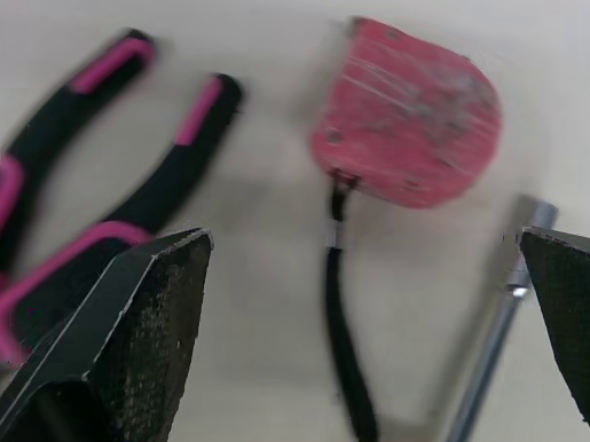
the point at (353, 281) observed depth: 5in
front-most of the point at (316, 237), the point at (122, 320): the point at (122, 320)
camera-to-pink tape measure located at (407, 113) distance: 6in
